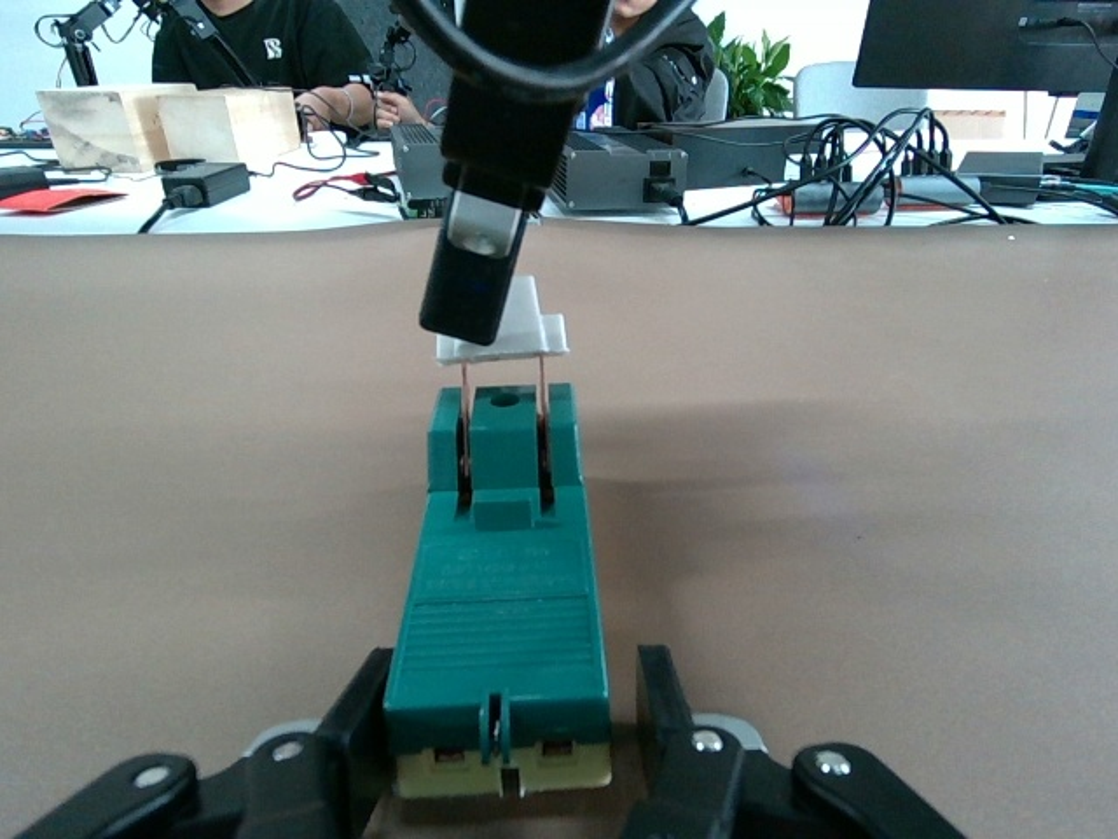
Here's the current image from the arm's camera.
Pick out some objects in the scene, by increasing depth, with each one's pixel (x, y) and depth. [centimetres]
1. gray power supply box: [603, 170]; 62.6 cm
2. gray power supply box: [420, 165]; 66.3 cm
3. black power adapter: [200, 184]; 67.3 cm
4. black computer monitor: [1052, 46]; 73.3 cm
5. wooden block: [116, 128]; 85.7 cm
6. wooden block: [254, 128]; 92.3 cm

